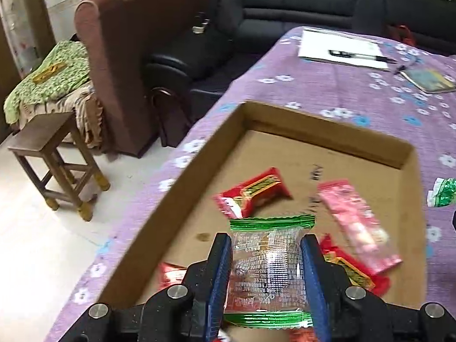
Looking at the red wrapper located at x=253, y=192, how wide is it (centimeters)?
Looks like 2.8 centimeters.
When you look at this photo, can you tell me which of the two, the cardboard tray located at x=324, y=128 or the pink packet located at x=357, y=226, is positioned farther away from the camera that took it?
That's the cardboard tray.
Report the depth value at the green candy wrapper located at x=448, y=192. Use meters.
Approximately 0.127 meters.
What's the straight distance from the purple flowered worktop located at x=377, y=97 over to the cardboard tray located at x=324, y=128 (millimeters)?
Around 175 millimeters.
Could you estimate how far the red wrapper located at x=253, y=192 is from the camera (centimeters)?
Roughly 22.8 centimeters from the viewpoint.
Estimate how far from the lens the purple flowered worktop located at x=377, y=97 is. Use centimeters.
About 39.2 centimeters.
